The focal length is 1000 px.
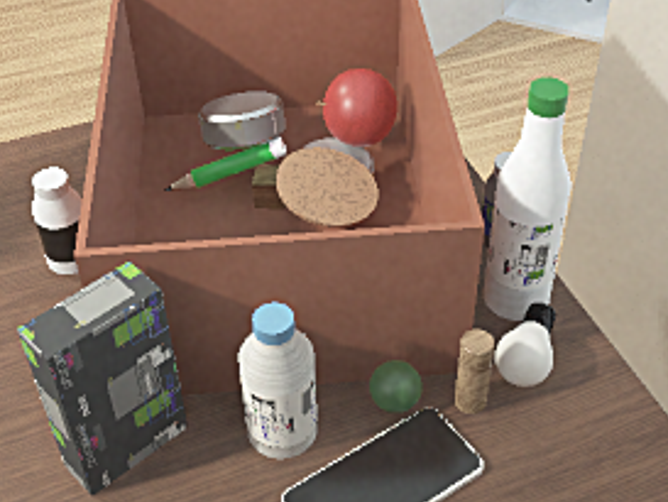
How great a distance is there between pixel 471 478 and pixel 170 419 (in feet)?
0.788

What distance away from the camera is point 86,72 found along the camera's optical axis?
2756 mm

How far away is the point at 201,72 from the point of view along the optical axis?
3.550 feet

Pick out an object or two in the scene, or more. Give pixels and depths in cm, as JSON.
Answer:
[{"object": "bulb", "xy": [527, 348], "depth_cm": 81.2}, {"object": "cylinder", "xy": [473, 370], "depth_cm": 78.4}, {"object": "can", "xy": [241, 121], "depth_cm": 96.1}, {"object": "coaster", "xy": [326, 187], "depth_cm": 95.6}]

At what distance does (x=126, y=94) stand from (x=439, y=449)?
0.468 meters

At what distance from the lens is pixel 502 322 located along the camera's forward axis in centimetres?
89.4

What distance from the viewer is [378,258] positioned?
0.748 m

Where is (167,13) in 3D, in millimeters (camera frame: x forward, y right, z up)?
(1028, -173, 247)

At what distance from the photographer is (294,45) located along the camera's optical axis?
1069 millimetres

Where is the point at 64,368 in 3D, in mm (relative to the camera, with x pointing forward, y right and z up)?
(674, -182, -79)

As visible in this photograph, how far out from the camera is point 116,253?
0.721 m

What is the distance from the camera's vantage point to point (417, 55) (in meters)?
0.955

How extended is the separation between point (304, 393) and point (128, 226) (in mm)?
289

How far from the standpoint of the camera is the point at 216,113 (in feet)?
3.200

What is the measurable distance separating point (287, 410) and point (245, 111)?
1.114ft
